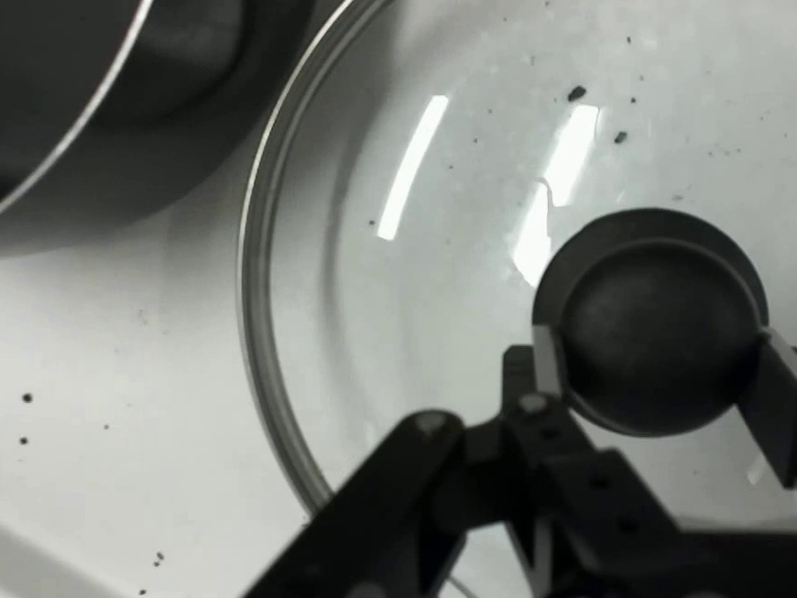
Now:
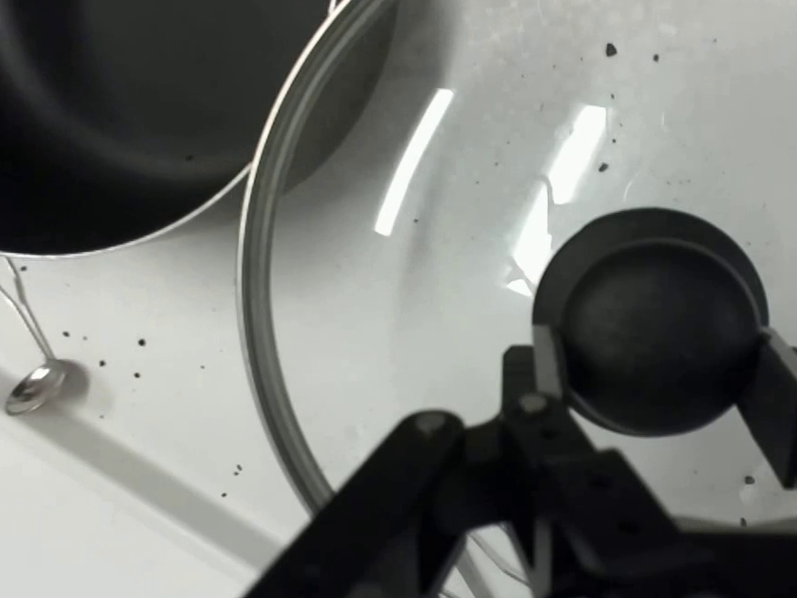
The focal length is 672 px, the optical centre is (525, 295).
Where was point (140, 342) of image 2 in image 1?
[26, 398]
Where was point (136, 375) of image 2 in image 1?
[23, 440]
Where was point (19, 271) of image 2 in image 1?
out of view
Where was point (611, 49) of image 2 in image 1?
out of view
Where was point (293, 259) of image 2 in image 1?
[215, 280]
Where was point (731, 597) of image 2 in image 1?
on the gripper
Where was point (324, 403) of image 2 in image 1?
[266, 467]
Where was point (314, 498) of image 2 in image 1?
on the gripper
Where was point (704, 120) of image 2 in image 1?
[755, 62]
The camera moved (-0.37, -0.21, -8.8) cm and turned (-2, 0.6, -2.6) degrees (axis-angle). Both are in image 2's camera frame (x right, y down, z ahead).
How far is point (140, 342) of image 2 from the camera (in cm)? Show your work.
Match in image 1: (26, 398)
Lens distortion: small
Corrected for the turn = (26, 398) rotated by (2, -0.6, 2.6) degrees = (13, 352)
Shift in x = 13 - 140 = -127 px
Pixels from centre = 13 - 525 = -512 px
Depth = (focal length * move right - pixels from centre * move ahead) / shift = (672 * (-0.37) - (-512) * (-8.8)) / (-127) = (-248.64 - 4505.6) / (-127) = -4754.24 / (-127) = 37.4 cm
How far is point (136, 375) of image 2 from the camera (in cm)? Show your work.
Match in image 1: (23, 440)
Lens distortion: small
Corrected for the turn = (23, 440) rotated by (2, -0.6, 2.6) degrees = (10, 394)
Shift in x = 10 - 136 = -126 px
Pixels from centre = 10 - 525 = -515 px
Depth = (focal length * move right - pixels from centre * move ahead) / shift = (672 * (-0.37) - (-515) * (-8.8)) / (-126) = (-248.64 - 4532) / (-126) = -4780.64 / (-126) = 37.9 cm
